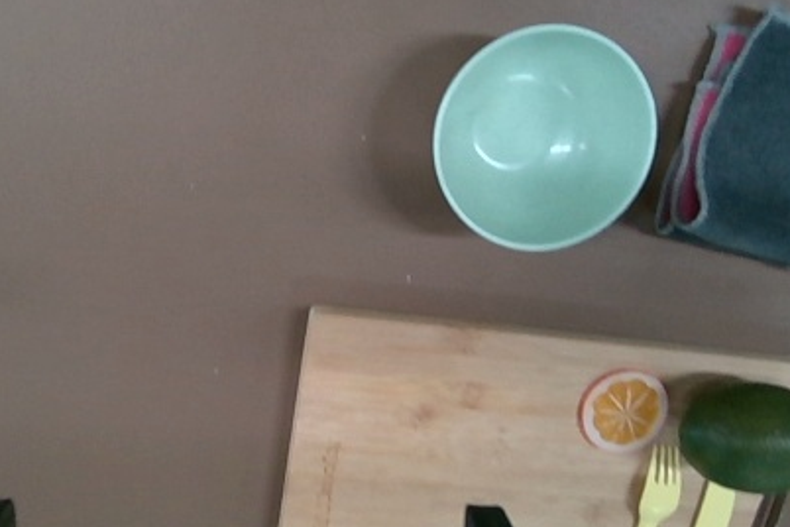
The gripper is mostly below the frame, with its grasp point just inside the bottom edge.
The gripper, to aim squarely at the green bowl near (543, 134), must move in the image up.
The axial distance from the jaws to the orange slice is 31.3cm.
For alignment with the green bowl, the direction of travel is right.
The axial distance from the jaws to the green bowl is 28.7cm.
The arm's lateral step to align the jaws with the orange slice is 22.2cm right.
